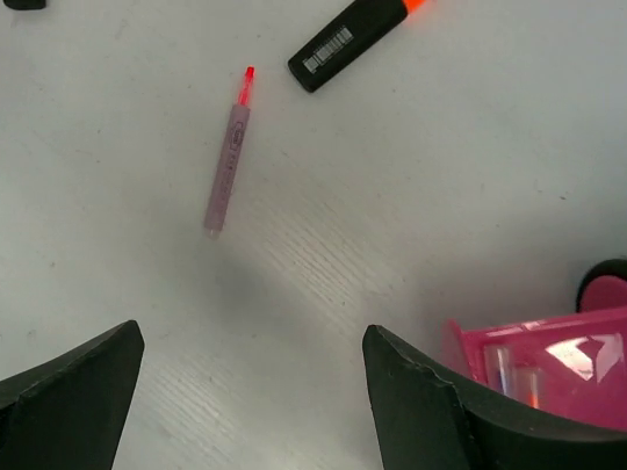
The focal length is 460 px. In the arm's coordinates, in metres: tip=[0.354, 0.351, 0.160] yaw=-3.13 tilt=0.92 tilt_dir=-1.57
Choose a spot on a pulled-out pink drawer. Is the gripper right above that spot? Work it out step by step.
Pulled-out pink drawer: pixel (555, 360)
Spot straight below the gripper: (258, 318)
Gap right in the picture: about 0.143 m
Gap up in the picture: about -0.017 m
Picture right, in the arm's axes = (cos(yaw), sin(yaw)) = (cos(-3.13), sin(-3.13)) = (-1.000, -0.012)
Picture up, in the arm's axes = (-sin(yaw), cos(yaw)) = (0.012, -1.000)
Move = gap right * picture right + gap up * picture up = 0.143 * (-1.000, -0.012) + (-0.017) * (0.012, -1.000) = (-0.143, 0.015) m
Target = tip + move = (0.354, 0.351) + (-0.143, 0.015) = (0.211, 0.366) m
Distance to move = sqrt((-0.143)^2 + 0.015^2) = 0.144 m
Lined up (within 0.02 m)? 0.144 >= 0.02, so no
